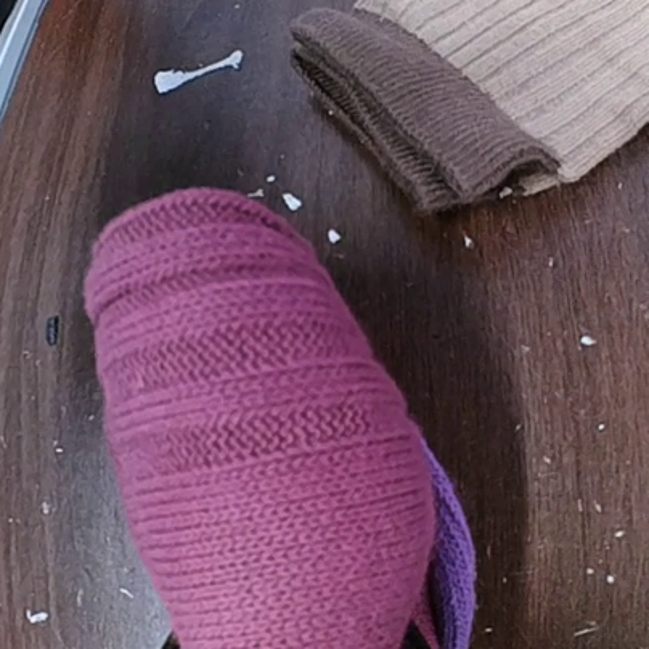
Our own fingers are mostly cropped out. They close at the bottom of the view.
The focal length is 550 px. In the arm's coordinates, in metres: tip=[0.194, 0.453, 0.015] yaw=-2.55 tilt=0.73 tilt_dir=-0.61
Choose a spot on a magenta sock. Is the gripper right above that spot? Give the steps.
Magenta sock: pixel (269, 448)
Going straight down, the gripper lands at: (297, 629)
Gap right in the picture ≈ 0.010 m (measured in the arm's xy plane; from this camera angle, the point appears left of the landing spot)
Gap up in the picture ≈ 0.033 m
Picture right, in the arm's axes = (cos(yaw), sin(yaw)) = (cos(-2.55), sin(-2.55)) = (-0.830, -0.558)
Picture up, in the arm's axes = (-sin(yaw), cos(yaw)) = (0.558, -0.830)
Move = gap right × picture right + gap up × picture up = 0.010 × (-0.830, -0.558) + 0.033 × (0.558, -0.830) = (0.010, -0.033) m
Target = tip + move = (0.194, 0.453) + (0.010, -0.033) = (0.204, 0.420) m
Distance to move = √(0.010² + (-0.033)²) = 0.034 m
Lined up (within 0.02 m)? 0.034 ≥ 0.02, so no
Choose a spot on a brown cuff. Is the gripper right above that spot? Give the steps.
Brown cuff: pixel (447, 143)
Going straight down, the gripper lands at: (297, 629)
Gap right in the picture ≈ 0.034 m
Gap up in the picture ≈ 0.089 m
Picture right, in the arm's axes = (cos(yaw), sin(yaw)) = (cos(-2.55), sin(-2.55)) = (-0.830, -0.558)
Picture up, in the arm's axes = (-sin(yaw), cos(yaw)) = (0.558, -0.830)
Move = gap right × picture right + gap up × picture up = 0.034 × (-0.830, -0.558) + 0.089 × (0.558, -0.830) = (0.021, -0.093) m
Target = tip + move = (0.194, 0.453) + (0.021, -0.093) = (0.215, 0.360) m
Distance to move = √(0.021² + (-0.093)²) = 0.095 m
Lined up (within 0.02 m)? 0.095 ≥ 0.02, so no
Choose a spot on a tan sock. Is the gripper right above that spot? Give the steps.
Tan sock: pixel (490, 74)
Going straight down, the gripper lands at: (297, 629)
Gap right in the picture ≈ 0.047 m
Gap up in the picture ≈ 0.109 m
Picture right, in the arm's axes = (cos(yaw), sin(yaw)) = (cos(-2.55), sin(-2.55)) = (-0.830, -0.558)
Picture up, in the arm's axes = (-sin(yaw), cos(yaw)) = (0.558, -0.830)
Move = gap right × picture right + gap up × picture up = 0.047 × (-0.830, -0.558) + 0.109 × (0.558, -0.830) = (0.022, -0.117) m
Target = tip + move = (0.194, 0.453) + (0.022, -0.117) = (0.216, 0.336) m
Distance to move = √(0.022² + (-0.117)²) = 0.119 m
Lined up (within 0.02 m)? 0.119 ≥ 0.02, so no
